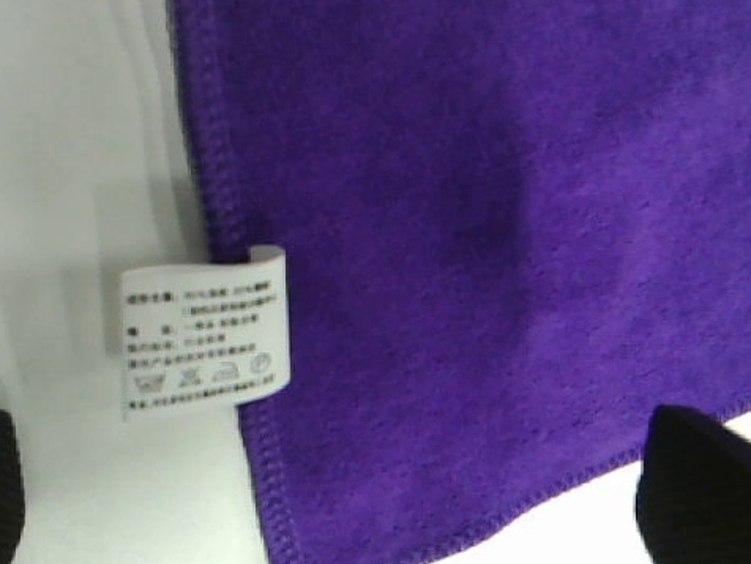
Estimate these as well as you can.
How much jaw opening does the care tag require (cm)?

2.7

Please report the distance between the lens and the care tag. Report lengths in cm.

11.9

